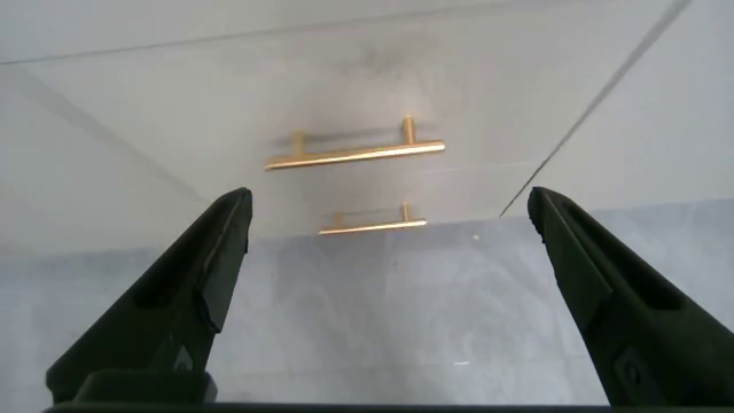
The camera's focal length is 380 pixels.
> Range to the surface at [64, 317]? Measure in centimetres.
Depth: 80.2 centimetres.
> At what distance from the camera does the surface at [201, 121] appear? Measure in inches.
10.7 inches from the camera.
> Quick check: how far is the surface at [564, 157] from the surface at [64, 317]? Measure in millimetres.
The distance is about 993 millimetres.
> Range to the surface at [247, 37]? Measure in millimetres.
The surface at [247, 37] sits about 201 millimetres away.
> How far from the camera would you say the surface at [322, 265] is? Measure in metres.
0.767 metres or so.
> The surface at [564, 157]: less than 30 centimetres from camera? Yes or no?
no
